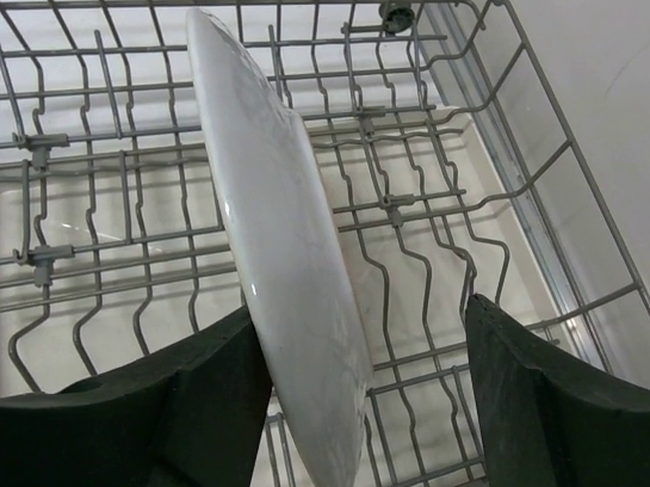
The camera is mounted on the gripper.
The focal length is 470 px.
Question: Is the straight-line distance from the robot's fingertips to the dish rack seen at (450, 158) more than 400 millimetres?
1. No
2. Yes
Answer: 1.

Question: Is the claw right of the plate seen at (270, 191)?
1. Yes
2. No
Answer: 1.

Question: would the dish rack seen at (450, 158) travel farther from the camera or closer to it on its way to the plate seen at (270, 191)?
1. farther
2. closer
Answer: 2.

